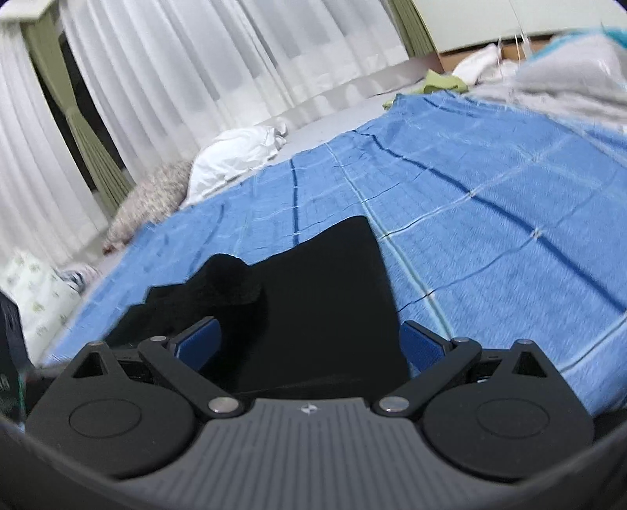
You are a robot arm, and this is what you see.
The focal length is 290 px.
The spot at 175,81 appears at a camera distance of 1418 mm.
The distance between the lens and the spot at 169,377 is 64 mm.
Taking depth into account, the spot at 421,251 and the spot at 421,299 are 56 mm apart.
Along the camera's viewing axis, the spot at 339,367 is 166 mm out.
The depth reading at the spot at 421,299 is 196 mm.
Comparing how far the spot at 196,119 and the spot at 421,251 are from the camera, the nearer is the spot at 421,251.
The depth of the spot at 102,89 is 1380 mm.
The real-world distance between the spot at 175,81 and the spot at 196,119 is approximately 290 mm.
